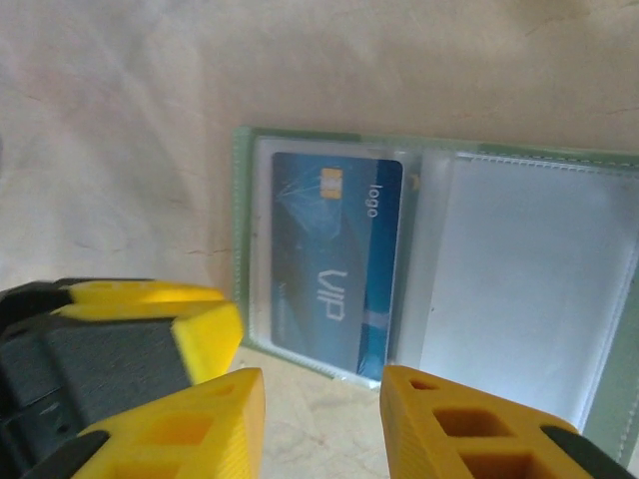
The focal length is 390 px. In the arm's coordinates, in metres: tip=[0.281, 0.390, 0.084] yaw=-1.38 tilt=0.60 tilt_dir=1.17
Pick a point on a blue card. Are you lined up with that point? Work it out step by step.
Blue card: pixel (333, 204)
Spot straight below the gripper: (400, 316)
Gap right in the picture: about -0.025 m
Gap up in the picture: about 0.040 m
Picture right, in the arm's axes = (cos(yaw), sin(yaw)) = (cos(-1.38), sin(-1.38)) = (0.190, -0.982)
Picture up, in the arm's axes = (-sin(yaw), cos(yaw)) = (0.982, 0.190)
Move = gap right * picture right + gap up * picture up = -0.025 * (0.190, -0.982) + 0.040 * (0.982, 0.190) = (0.035, 0.032) m
Goal = tip + move = (0.281, 0.390) + (0.035, 0.032) = (0.316, 0.422) m
Distance to move = sqrt(0.035^2 + 0.032^2) = 0.047 m
Lined up (within 0.02 m)? 0.047 >= 0.02, so no
